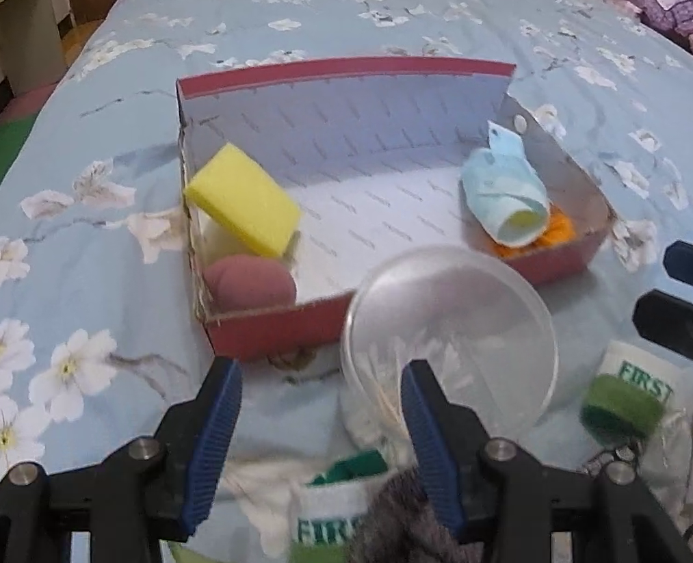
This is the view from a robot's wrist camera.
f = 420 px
Seen from the camera, the red box at 267,324 lies at a depth of 19.9 centimeters.
The range from the camera to point 397,480 is 14.7 centimeters.
In camera coordinates, point 646,91 has a depth of 59.1 centimeters.
Of point 592,174 and point 9,36, the one farther from the camera is point 9,36.
